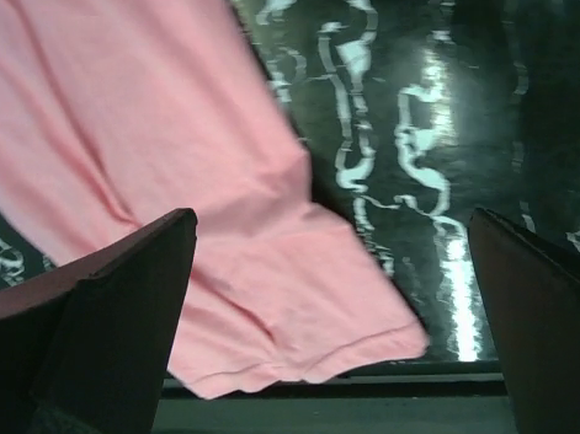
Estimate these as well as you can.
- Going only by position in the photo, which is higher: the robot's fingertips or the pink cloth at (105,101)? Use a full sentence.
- In the photo, the pink cloth at (105,101) appears higher than the robot's fingertips.
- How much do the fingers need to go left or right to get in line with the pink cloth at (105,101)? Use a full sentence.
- With respect to the gripper tips, the lateral displacement of the pink cloth is 133mm to the left.
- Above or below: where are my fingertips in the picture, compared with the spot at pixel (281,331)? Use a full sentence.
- The fingertips appear above the spot at pixel (281,331) in the picture.
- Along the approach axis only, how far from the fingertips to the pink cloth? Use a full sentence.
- For the fingertips to be even with the pink cloth, the arm must advance 127mm.
